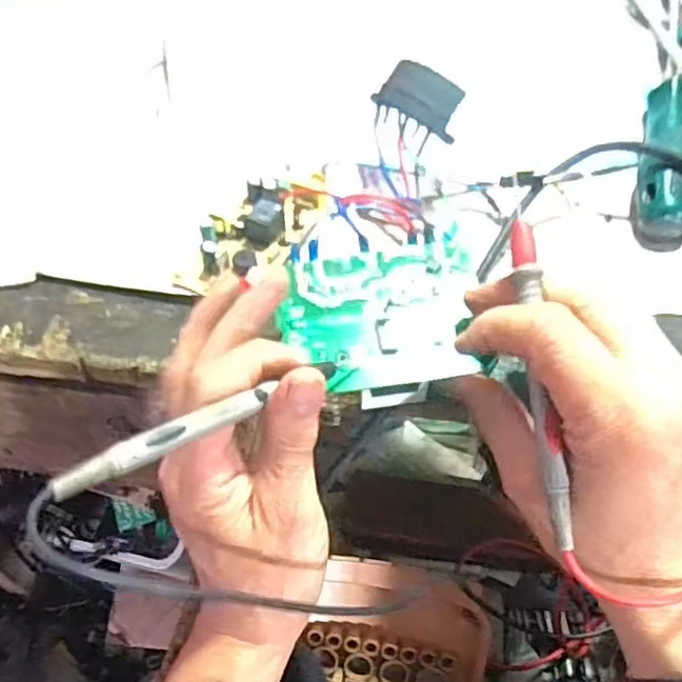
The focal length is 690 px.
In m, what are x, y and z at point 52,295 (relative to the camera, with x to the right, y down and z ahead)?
(-0.164, -0.021, 0.390)

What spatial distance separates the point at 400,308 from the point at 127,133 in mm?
241

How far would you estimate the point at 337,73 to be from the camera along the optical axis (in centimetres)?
50.3

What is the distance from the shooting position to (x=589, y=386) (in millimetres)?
247

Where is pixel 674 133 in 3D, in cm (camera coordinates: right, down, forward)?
(17.6, -10.2, 41.1)

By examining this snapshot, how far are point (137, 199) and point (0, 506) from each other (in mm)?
639

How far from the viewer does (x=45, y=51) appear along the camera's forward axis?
51.1 cm

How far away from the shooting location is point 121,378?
0.363m

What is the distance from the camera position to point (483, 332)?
0.907 ft

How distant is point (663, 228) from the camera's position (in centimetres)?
39.1

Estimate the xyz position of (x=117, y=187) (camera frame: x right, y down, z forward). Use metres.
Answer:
(-0.142, -0.088, 0.451)

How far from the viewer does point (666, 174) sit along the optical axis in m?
0.391

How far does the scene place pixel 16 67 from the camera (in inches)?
19.23

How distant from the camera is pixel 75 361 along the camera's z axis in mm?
361

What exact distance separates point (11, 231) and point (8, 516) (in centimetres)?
62.3
